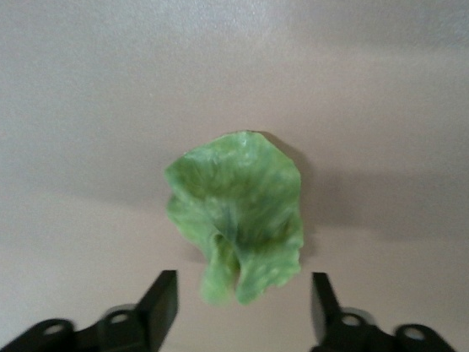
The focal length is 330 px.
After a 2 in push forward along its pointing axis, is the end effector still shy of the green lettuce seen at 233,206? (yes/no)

No

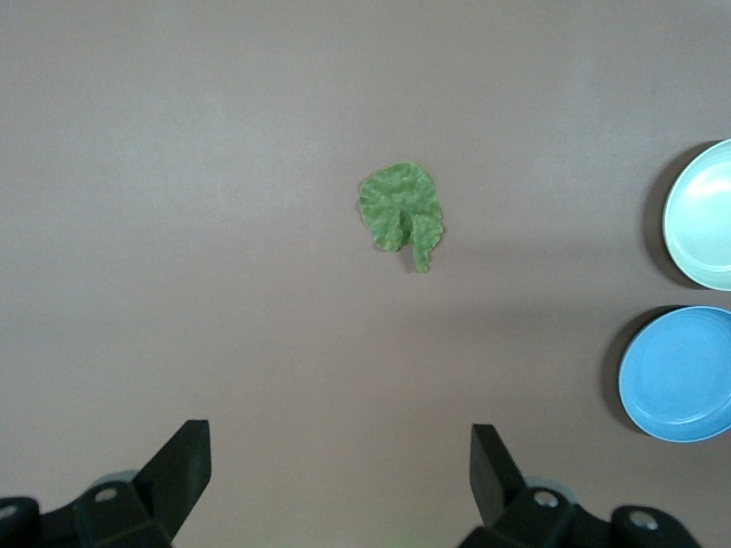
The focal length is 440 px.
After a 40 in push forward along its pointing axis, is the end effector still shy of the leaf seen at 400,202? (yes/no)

No

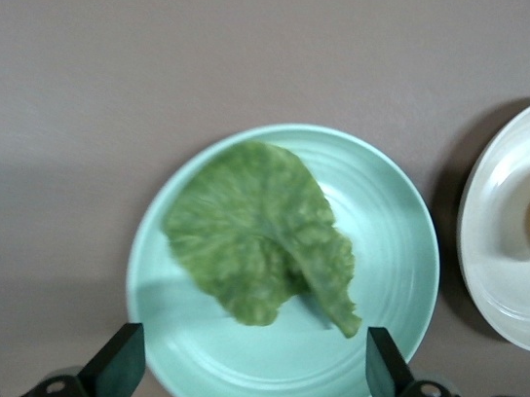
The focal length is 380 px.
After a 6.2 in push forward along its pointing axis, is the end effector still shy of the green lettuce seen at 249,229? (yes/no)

No

